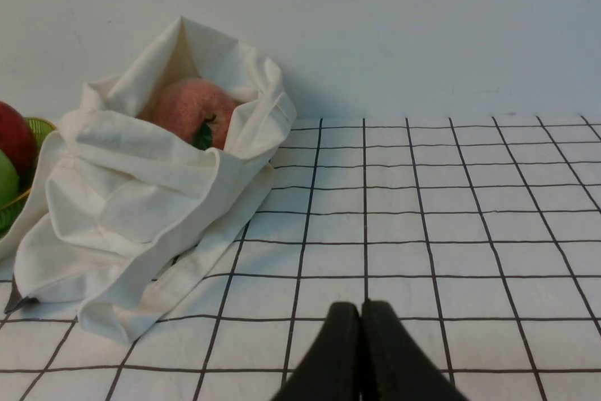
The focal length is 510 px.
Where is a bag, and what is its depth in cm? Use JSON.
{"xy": [143, 196], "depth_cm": 36.9}
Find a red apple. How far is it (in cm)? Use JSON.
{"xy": [0, 126], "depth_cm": 45.9}
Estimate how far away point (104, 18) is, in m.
0.544
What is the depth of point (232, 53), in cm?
53.7
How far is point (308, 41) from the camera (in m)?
0.544
